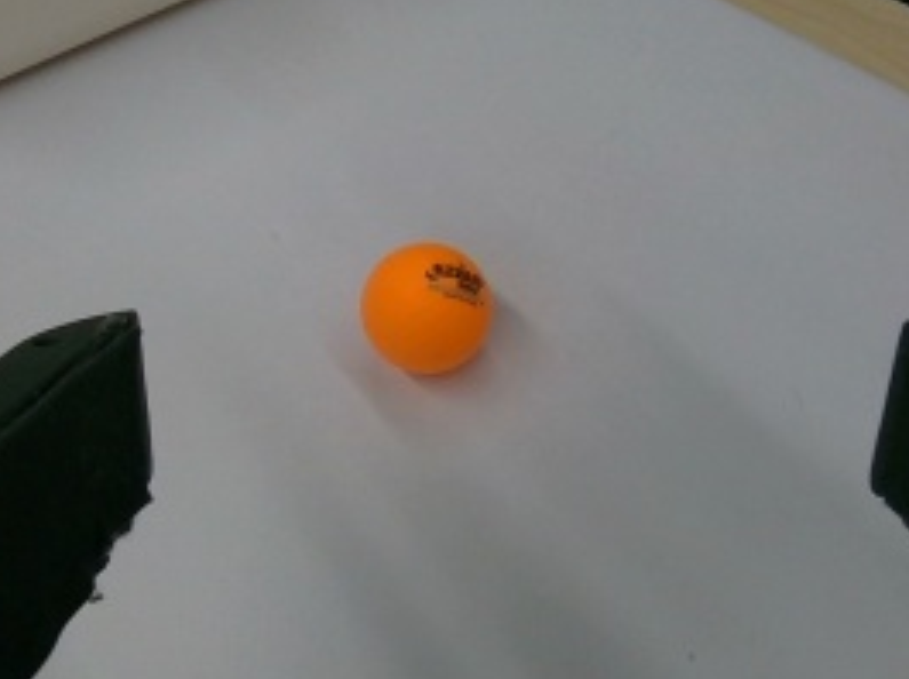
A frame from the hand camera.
1. What depth would a depth sensor at the camera report for the orange ball in m? Tell me briefly.
Approximately 0.211 metres.
2. Looking at the picture, what's the actual width of the orange ball in m? Answer in a sentence.
That'd be about 0.038 metres.
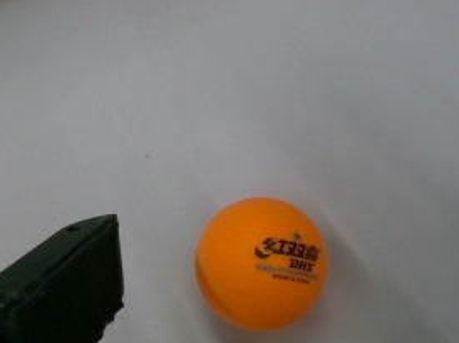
3. What depth would a depth sensor at the camera report for the orange ball in m? Tell me briefly.
Approximately 0.096 metres.
